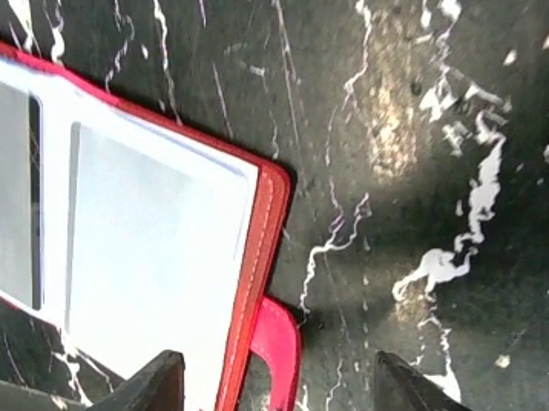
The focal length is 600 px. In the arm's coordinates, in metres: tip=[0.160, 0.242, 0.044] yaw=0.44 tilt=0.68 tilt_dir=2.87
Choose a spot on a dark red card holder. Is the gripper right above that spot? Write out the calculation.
Dark red card holder: at (262, 330)
Going straight down, the gripper lands at: (342, 315)
Gap right in the image ~ -0.026 m
Gap up in the image ~ -0.010 m
Image right, in the arm's axes = (cos(yaw), sin(yaw)) = (cos(0.44), sin(0.44)) = (0.905, 0.426)
Image up, in the arm's axes = (-sin(yaw), cos(yaw)) = (-0.426, 0.905)
Move = gap right * image right + gap up * image up = -0.026 * (0.905, 0.426) + (-0.010) * (-0.426, 0.905) = (-0.019, -0.020) m
Goal = tip + move = (0.160, 0.242) + (-0.019, -0.020) = (0.141, 0.222) m
Length of the move = sqrt((-0.019)**2 + (-0.020)**2) = 0.028 m
Lined up (within 0.02 m)? 0.028 >= 0.02, so no
